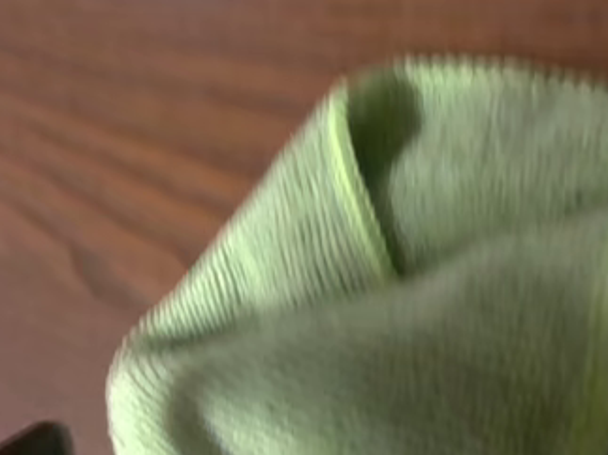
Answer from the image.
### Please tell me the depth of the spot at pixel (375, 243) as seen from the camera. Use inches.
around 4.7 inches

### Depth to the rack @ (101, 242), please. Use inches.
not in the image

